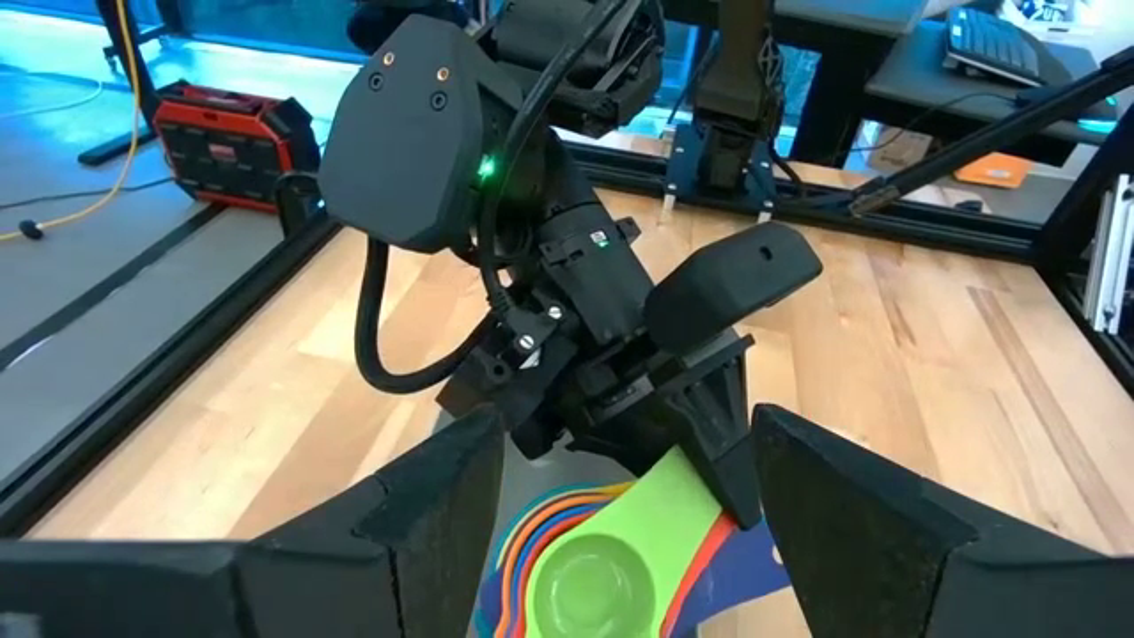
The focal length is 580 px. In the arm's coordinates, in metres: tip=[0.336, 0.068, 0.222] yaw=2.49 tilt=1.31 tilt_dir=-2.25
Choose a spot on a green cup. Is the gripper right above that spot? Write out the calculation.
Green cup: pixel (594, 576)
Where the gripper would land: below the image
Gap right in the image: about 0.013 m
Gap up in the image: about 0.051 m
Image right, in the arm's axes = (cos(yaw), sin(yaw)) = (cos(2.49), sin(2.49)) = (-0.795, 0.606)
Image up, in the arm's axes = (-sin(yaw), cos(yaw)) = (-0.606, -0.795)
Move = gap right * image right + gap up * image up = 0.013 * (-0.795, 0.606) + 0.051 * (-0.606, -0.795) = (-0.041, -0.033) m
Goal = tip + move = (0.336, 0.068) + (-0.041, -0.033) = (0.295, 0.035) m
Length of the move = sqrt((-0.041)^2 + (-0.033)^2) = 0.053 m
Lined up (within 0.02 m)? 0.053 >= 0.02, so no
